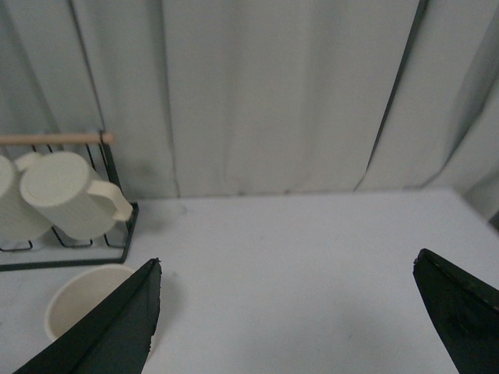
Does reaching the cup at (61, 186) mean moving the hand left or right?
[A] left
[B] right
A
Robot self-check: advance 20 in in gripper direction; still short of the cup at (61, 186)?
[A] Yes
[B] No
B
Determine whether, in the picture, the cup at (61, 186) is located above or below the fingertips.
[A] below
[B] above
B
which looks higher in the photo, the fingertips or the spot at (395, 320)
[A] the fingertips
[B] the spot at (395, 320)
A
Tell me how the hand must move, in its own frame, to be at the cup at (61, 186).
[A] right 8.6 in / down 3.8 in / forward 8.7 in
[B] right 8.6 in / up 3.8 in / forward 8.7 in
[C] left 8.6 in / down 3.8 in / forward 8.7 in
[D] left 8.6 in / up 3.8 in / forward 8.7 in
C
